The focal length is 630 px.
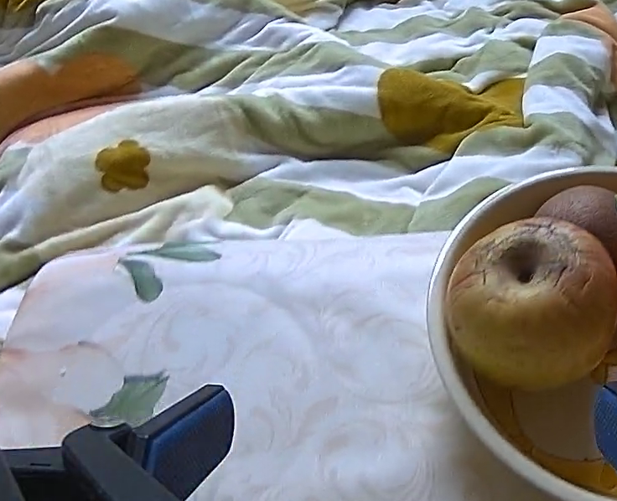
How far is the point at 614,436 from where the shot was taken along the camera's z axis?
11.9 centimetres

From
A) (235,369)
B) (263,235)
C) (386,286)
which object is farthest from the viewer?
(263,235)

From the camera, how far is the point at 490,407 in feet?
0.771

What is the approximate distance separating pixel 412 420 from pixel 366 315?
62mm

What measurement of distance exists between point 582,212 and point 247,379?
0.567 feet

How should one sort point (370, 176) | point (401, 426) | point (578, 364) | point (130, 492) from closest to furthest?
point (130, 492), point (578, 364), point (401, 426), point (370, 176)

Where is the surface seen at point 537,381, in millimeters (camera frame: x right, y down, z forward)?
(85, 50, 221)

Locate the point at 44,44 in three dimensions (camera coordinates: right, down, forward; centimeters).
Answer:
(-38.3, -28.4, 79.8)

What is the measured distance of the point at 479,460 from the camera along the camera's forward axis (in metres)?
0.240

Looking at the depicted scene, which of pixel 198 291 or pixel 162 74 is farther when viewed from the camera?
pixel 162 74

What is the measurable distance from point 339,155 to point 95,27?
1.267 feet

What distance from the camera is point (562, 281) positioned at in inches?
8.50

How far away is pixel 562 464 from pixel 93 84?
0.742 m

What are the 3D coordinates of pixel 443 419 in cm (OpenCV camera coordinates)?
(5.6, 7.3, 25.7)

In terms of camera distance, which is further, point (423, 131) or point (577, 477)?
point (423, 131)

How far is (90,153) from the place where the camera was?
67.4 centimetres

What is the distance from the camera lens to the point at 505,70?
0.745 metres

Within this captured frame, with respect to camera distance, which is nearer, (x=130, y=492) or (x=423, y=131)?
(x=130, y=492)

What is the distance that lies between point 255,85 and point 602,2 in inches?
23.73

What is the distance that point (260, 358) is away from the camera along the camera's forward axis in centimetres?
29.3

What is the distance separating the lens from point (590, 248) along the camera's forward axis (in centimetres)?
22.3

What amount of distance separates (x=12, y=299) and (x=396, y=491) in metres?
0.507

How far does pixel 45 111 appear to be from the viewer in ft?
2.525
